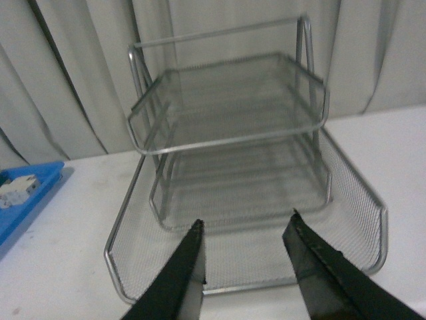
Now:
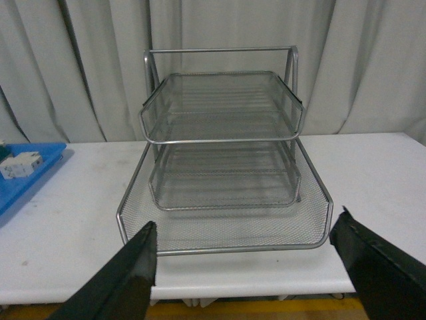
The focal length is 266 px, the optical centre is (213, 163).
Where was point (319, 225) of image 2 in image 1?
[370, 240]
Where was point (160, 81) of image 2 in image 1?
[153, 79]
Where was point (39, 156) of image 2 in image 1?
[35, 179]
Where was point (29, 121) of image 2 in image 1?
[24, 143]
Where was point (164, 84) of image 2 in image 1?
[157, 83]
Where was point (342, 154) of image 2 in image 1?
[373, 137]
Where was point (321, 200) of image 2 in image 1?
[367, 204]
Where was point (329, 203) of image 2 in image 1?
[381, 208]
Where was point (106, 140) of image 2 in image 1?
[106, 152]
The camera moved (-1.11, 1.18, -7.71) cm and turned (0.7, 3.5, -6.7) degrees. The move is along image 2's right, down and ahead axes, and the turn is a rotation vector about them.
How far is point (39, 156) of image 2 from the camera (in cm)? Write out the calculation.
Same point in image 1: (35, 179)
Lens distortion: small
With the camera's turn undone = (35, 179) rotated by (-0.7, -3.5, 6.7) degrees = (10, 160)
Parallax in x = 10 - 39 = -29 px
Pixels from centre = 10 - 213 = -203 px
Depth = (focal length * move right - pixels from centre * move ahead) / parallax = (266 * (-1.11) - (-203) * (-7.71)) / (-29) = (-295.26 - 1565.13) / (-29) = -1860.39 / (-29) = 64.2 cm
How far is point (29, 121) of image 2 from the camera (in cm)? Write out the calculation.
Same point in image 1: (24, 143)
Lens distortion: small
With the camera's turn undone = (24, 143) rotated by (-0.7, -3.5, 6.7) degrees = (2, 122)
Parallax in x = 2 - 29 = -27 px
Pixels from centre = 2 - 213 = -211 px
Depth = (focal length * move right - pixels from centre * move ahead) / parallax = (266 * (-1.11) - (-211) * (-7.71)) / (-27) = (-295.26 - 1626.81) / (-27) = -1922.07 / (-27) = 71.2 cm
